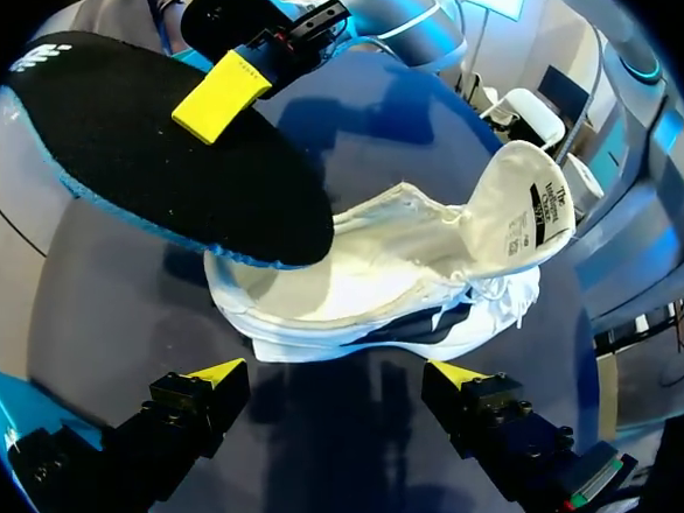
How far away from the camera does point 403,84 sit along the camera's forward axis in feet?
1.651

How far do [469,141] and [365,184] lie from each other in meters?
0.263

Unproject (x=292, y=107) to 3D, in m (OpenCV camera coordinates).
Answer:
(-0.091, -0.282, 0.398)

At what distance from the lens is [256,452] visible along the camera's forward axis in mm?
150

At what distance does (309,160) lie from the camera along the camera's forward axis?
0.319 metres

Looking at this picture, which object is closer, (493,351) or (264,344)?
(264,344)

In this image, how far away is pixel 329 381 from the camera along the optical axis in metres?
0.188

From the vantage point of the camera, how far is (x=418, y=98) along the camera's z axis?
463mm

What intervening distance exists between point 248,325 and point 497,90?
8.615ft

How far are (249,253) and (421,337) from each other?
0.460ft

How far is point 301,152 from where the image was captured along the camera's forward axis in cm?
32.8

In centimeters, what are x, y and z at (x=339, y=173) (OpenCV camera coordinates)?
(-0.3, -10.8, 30.7)

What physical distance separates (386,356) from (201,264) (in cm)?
20.8

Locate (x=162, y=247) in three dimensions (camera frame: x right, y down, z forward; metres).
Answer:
(-0.214, -0.014, 0.240)

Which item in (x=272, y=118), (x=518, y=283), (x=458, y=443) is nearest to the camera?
(x=458, y=443)

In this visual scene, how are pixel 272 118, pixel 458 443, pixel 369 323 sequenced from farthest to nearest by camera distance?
1. pixel 272 118
2. pixel 369 323
3. pixel 458 443

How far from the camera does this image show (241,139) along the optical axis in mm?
87

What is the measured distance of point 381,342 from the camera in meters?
0.157

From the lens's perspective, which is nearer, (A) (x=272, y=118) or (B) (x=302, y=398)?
(B) (x=302, y=398)

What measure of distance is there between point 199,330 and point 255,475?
0.477 ft

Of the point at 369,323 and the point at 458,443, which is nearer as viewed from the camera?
the point at 458,443

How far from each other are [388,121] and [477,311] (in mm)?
360

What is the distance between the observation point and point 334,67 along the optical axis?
21.42 inches
